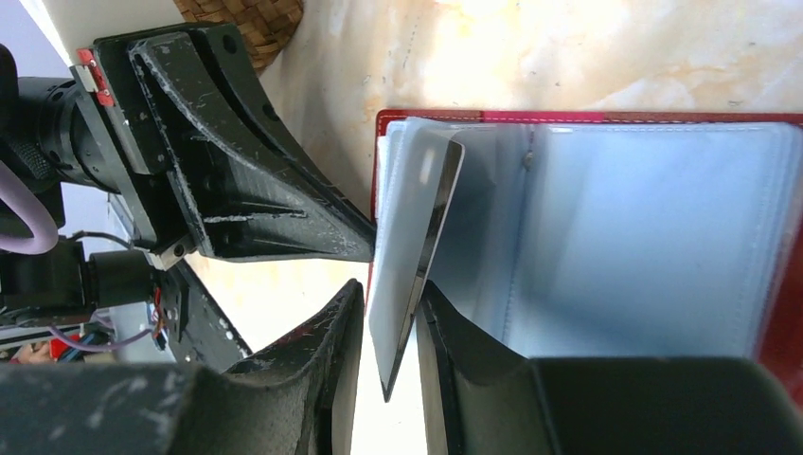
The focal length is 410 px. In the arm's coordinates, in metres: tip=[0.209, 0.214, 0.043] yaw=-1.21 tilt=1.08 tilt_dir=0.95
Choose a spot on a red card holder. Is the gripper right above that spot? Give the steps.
Red card holder: at (781, 340)
Where the gripper would land: (394, 286)
Offset right in the picture ≈ 0.104 m
Offset up in the picture ≈ -0.003 m
Picture right, in the arm's axes = (cos(yaw), sin(yaw)) = (cos(-1.21), sin(-1.21)) = (0.353, -0.936)
Picture up, in the arm's axes = (-sin(yaw), cos(yaw)) = (0.936, 0.353)
Move = offset right · picture right + offset up · picture up = 0.104 · (0.353, -0.936) + (-0.003) · (0.936, 0.353) = (0.034, -0.098) m
Goal = tip + move = (0.209, 0.214) + (0.034, -0.098) = (0.243, 0.116) m
Length of the move = √(0.034² + (-0.098)²) = 0.104 m
Lined up (within 0.02 m)? 0.104 ≥ 0.02, so no
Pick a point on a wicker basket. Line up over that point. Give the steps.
Wicker basket: at (266, 19)
Where the gripper would land: (394, 286)
Offset right in the picture ≈ -0.111 m
Offset up in the picture ≈ 0.133 m
Picture right, in the arm's axes = (cos(yaw), sin(yaw)) = (cos(-1.21), sin(-1.21)) = (0.353, -0.936)
Picture up, in the arm's axes = (-sin(yaw), cos(yaw)) = (0.936, 0.353)
Move = offset right · picture right + offset up · picture up = -0.111 · (0.353, -0.936) + 0.133 · (0.936, 0.353) = (0.085, 0.151) m
Goal = tip + move = (0.209, 0.214) + (0.085, 0.151) = (0.294, 0.365) m
Length of the move = √(0.085² + 0.151²) = 0.173 m
Lined up before moving (within 0.02 m)? 0.173 ≥ 0.02, so no
